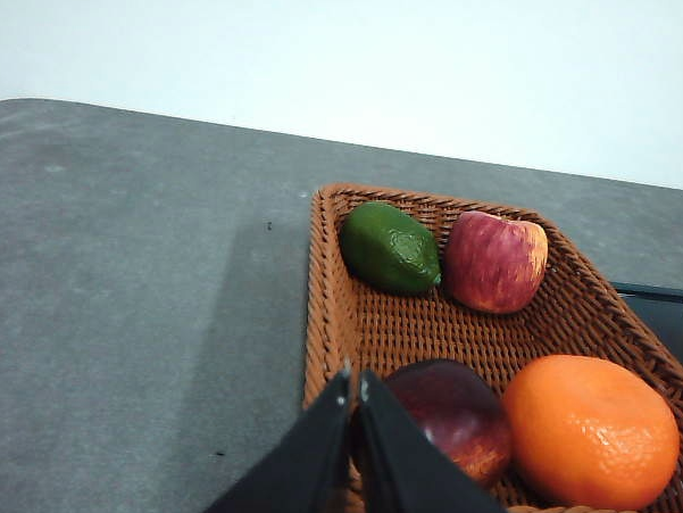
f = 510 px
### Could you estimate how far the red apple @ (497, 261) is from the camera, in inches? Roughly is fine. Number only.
13

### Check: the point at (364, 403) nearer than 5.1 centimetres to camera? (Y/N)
N

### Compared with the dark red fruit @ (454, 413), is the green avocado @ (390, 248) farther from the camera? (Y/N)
Y

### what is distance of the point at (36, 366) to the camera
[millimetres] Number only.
285

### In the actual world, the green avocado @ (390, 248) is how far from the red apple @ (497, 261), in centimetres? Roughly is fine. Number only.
7

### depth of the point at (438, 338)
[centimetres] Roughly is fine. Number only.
34

